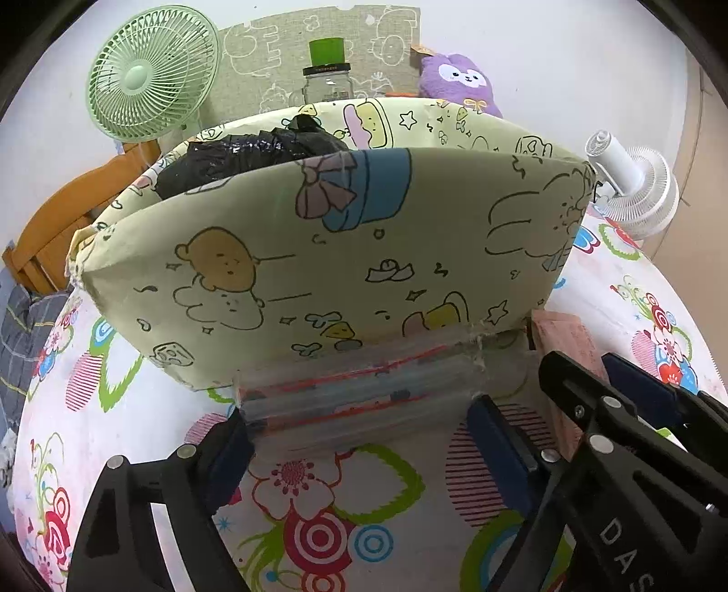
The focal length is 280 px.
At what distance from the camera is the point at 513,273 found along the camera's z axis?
98mm

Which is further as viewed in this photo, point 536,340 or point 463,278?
point 536,340

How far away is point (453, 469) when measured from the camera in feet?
0.33

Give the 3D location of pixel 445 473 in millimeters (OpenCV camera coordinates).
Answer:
(32, 64, 99)

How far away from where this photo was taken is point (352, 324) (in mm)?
99

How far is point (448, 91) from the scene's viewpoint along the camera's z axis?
334 millimetres

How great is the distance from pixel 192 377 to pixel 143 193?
0.09 m

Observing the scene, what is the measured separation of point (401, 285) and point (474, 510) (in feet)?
0.31

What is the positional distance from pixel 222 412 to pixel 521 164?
0.519 feet

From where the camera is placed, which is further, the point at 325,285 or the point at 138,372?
the point at 138,372

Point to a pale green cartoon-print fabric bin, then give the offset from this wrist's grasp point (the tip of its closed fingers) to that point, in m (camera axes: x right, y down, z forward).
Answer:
(328, 255), offset (-0.010, -0.052, -0.057)

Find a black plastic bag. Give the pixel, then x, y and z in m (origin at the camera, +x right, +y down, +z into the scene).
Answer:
[255,155], at (-0.043, -0.063, 0.089)

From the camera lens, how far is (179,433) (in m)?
0.11

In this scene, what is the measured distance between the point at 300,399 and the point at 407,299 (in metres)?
0.05

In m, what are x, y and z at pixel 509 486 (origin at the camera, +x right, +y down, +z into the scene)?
(0.043, 0.050, 0.064)

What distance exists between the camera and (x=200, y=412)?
120mm

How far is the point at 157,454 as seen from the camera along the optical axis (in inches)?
4.06

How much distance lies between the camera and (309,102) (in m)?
0.32

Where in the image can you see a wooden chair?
[59,219]

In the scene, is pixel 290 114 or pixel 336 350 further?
pixel 290 114
